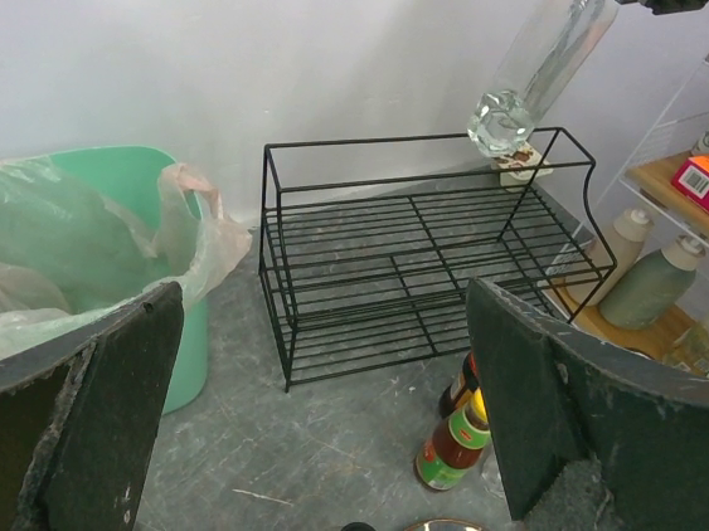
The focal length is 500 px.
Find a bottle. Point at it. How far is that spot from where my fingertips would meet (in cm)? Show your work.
Where the fingertips would meet: at (322, 294), depth ~ 14.9 cm
Bottle: at (572, 15), depth ~ 42.7 cm
Ahead = object depth - fingertip depth = 42.7 - 14.9 = 27.8 cm
Right of the fingertips ~ 21.4 cm
Down from the fingertips ~ -20.7 cm
Straight-line distance = sqrt(ahead**2 + right**2 + down**2) = sqrt(27.8**2 + 21.4**2 + (-20.7)**2) = 40.7 cm
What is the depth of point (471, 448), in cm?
48.6
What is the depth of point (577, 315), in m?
0.741
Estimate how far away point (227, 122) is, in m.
0.705
